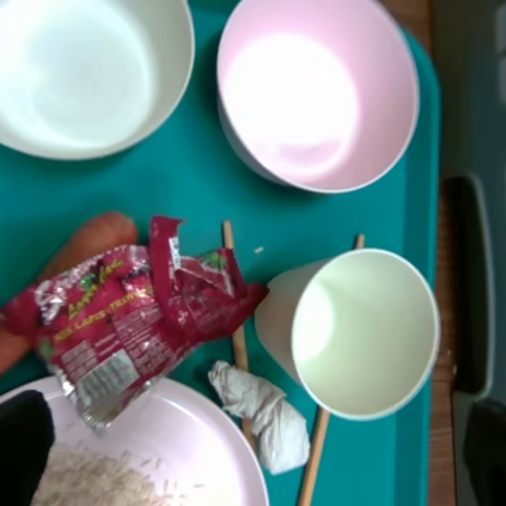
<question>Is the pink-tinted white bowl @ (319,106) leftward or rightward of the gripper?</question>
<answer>Right.</answer>
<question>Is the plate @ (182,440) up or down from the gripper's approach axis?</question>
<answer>Down.</answer>
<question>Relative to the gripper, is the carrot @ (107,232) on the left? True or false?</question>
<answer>True.</answer>
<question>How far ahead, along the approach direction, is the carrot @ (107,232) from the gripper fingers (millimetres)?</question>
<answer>Around 139 mm.</answer>
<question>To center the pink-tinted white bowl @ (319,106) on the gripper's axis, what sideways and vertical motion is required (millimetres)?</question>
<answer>38 mm to the right / 30 mm up.</answer>
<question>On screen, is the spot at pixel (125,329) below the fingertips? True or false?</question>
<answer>False.</answer>
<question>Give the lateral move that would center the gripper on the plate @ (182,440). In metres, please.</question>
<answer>0.043 m to the left.</answer>
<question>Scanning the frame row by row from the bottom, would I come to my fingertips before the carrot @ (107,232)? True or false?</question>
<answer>True.</answer>
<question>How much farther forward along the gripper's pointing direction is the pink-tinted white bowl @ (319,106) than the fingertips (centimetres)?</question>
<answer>Around 22.5 cm.</answer>
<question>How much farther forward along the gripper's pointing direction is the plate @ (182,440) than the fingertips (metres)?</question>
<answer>Around 0.112 m.</answer>
